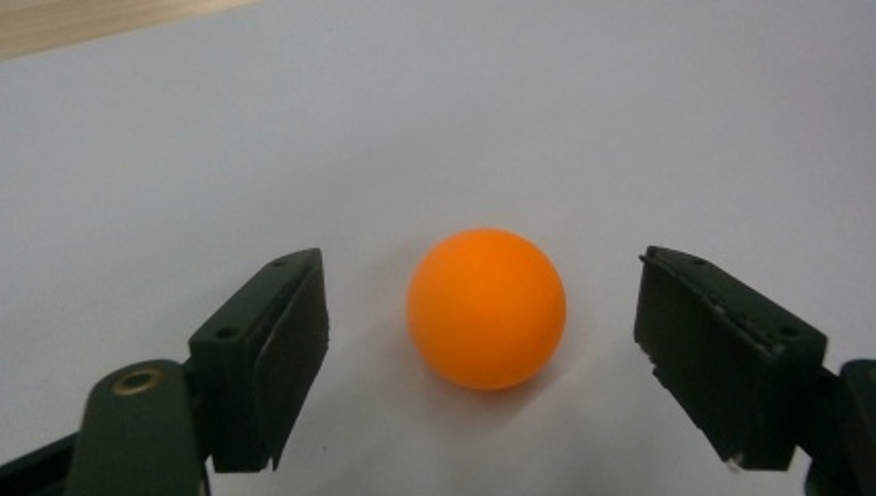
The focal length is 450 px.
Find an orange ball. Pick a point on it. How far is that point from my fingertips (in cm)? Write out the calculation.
Where the fingertips would meet: at (476, 278), depth ≈ 11.4 cm
Orange ball: at (486, 306), depth ≈ 10.0 cm
Ahead = object depth - fingertip depth = 10.0 - 11.4 = -1.4 cm
Right of the fingertips ≈ 0.1 cm
Down from the fingertips ≈ 0.6 cm
Total distance = √(ahead² + right² + down²) = √((-1.4)² + 0.1² + 0.6²) = 1.5 cm
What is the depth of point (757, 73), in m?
0.216
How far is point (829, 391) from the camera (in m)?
0.062
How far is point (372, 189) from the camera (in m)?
0.158
